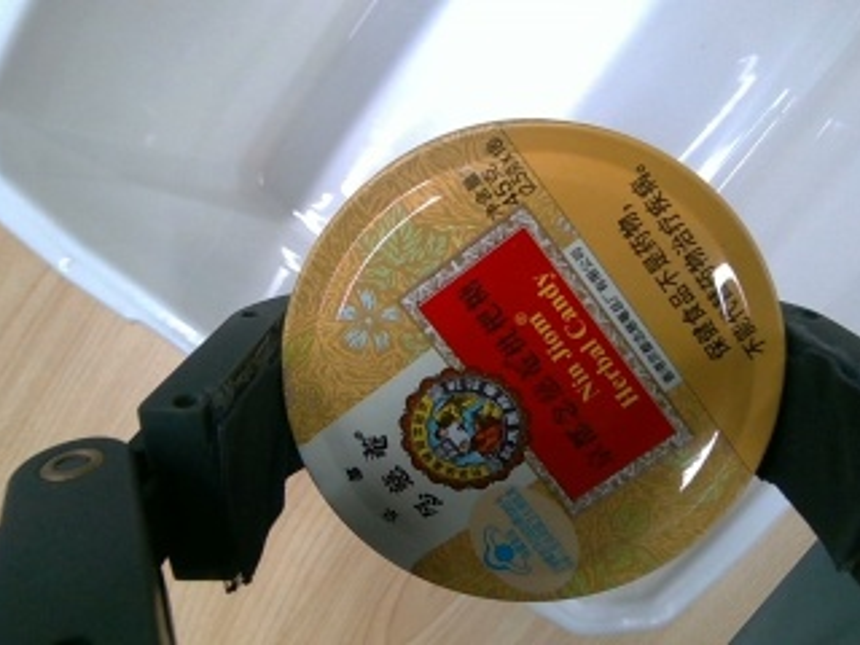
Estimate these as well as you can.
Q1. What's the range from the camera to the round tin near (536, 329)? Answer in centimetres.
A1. 6.9

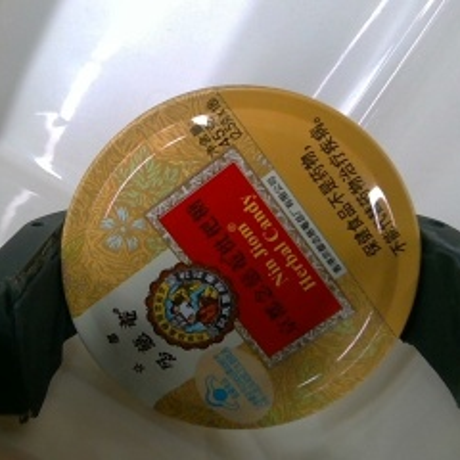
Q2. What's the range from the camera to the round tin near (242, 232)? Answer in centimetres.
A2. 6.8

